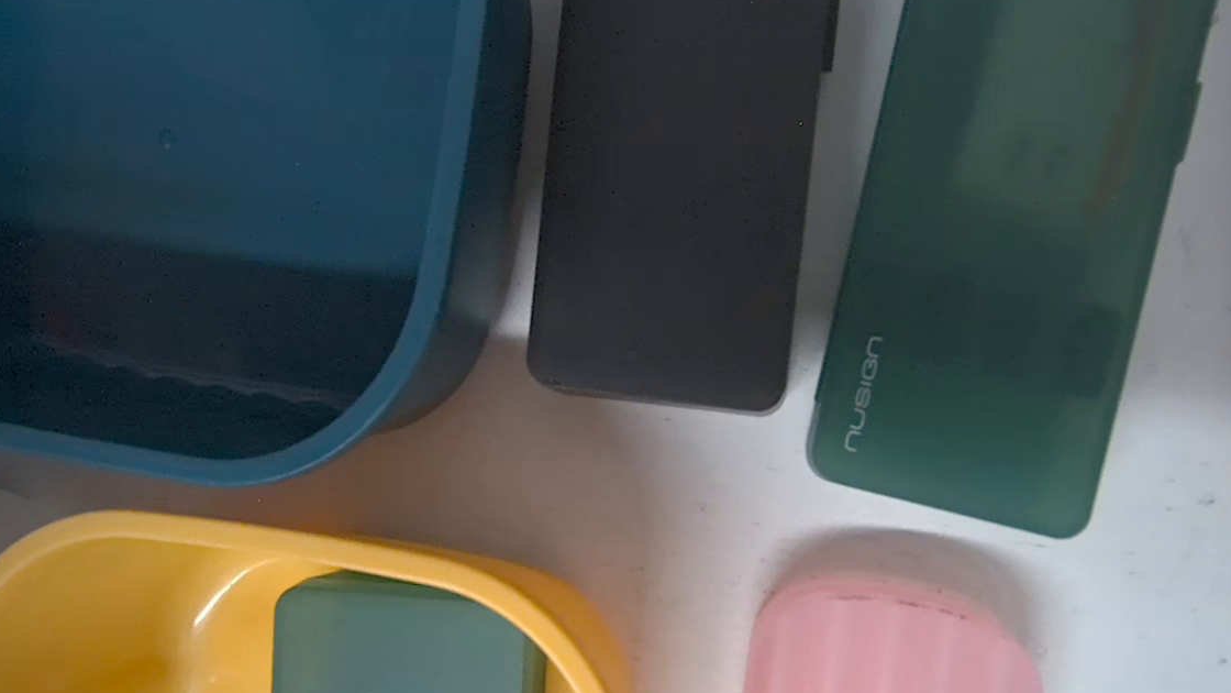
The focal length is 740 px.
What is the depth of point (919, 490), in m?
0.182
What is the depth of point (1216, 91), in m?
0.195
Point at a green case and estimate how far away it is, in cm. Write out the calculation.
Location: (1040, 101)
Opposite edges: (883, 102), (1174, 168)
Size in pixels = √((1174 − 883)² + (168 − 102)²) = 298 px
True size ≈ 7.0 cm
Distance = focal length × true size ÷ size in pixels = 740 × 7.0 ÷ 298 = 17.4 cm
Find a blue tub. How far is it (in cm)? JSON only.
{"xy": [65, 78], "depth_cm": 22.6}
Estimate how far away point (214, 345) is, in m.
0.222
